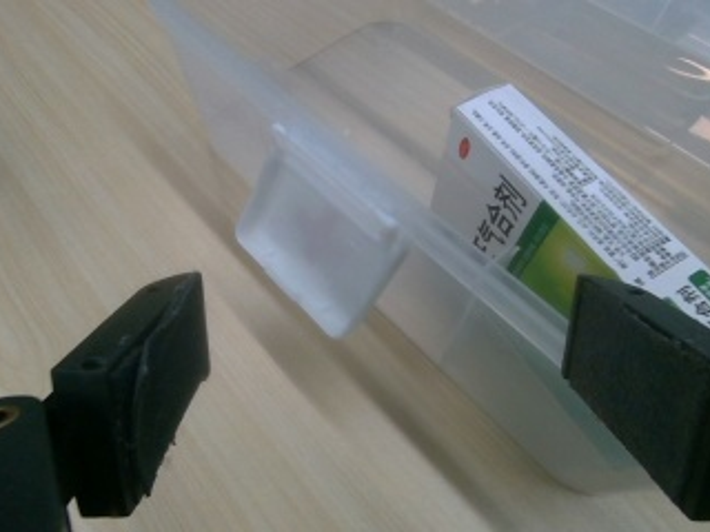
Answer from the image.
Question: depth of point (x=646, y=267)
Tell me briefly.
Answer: 148 mm, roughly.

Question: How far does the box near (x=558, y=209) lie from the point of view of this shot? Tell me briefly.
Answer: Maybe 159 mm.

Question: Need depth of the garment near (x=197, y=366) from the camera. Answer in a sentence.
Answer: I can't tell, because I don't see any garment.

